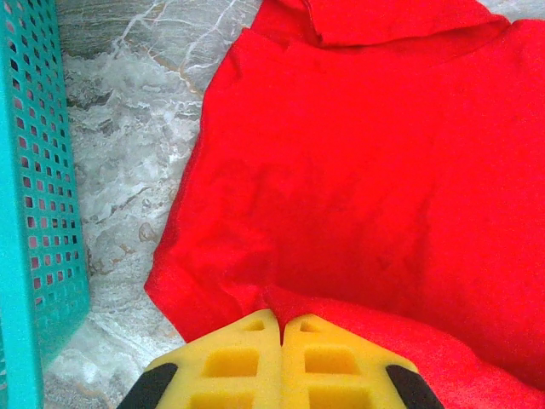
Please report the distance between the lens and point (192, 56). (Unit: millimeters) Around 250mm.
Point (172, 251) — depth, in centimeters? About 23.1cm.
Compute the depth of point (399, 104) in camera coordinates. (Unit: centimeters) About 24.2cm.
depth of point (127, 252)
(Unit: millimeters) Estimated at 245mm.
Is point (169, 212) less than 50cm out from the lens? yep
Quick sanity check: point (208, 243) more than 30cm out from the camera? nope
